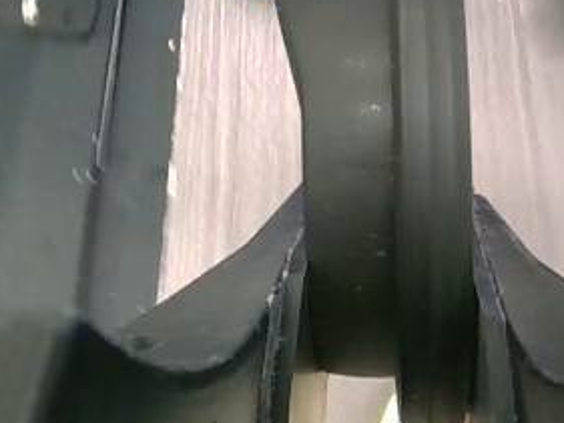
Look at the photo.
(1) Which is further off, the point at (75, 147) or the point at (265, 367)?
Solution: the point at (75, 147)
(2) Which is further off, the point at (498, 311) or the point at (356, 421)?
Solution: the point at (356, 421)
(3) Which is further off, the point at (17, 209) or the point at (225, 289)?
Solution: the point at (17, 209)
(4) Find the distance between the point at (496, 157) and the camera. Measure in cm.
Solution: approx. 49.3 cm
